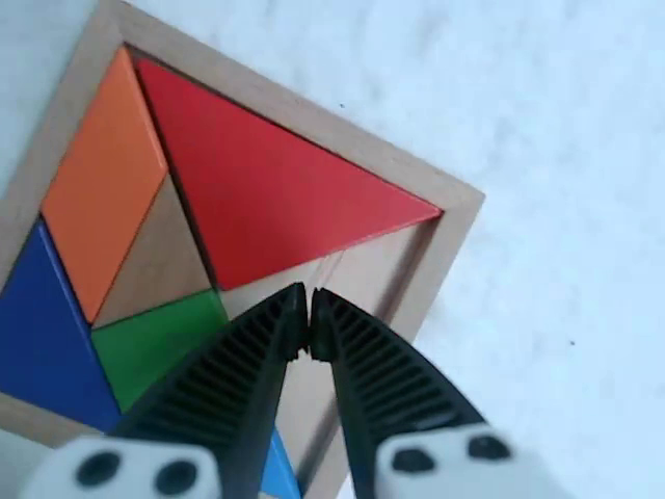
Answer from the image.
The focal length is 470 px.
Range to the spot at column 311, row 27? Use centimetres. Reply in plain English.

The z-distance from the camera to the spot at column 311, row 27 is 14.7 centimetres.

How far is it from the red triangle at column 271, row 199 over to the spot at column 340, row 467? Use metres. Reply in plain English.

The red triangle at column 271, row 199 and the spot at column 340, row 467 are 0.092 metres apart.

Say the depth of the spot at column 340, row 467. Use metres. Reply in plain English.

The camera sees the spot at column 340, row 467 at a depth of 0.157 metres.

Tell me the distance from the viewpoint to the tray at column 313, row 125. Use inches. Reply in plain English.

Looking through the camera, the tray at column 313, row 125 is about 5.9 inches away.

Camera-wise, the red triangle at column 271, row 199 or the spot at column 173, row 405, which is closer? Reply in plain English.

Of the red triangle at column 271, row 199 and the spot at column 173, row 405, the one in front from the camera's view is the spot at column 173, row 405.

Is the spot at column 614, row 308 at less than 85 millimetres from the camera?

no

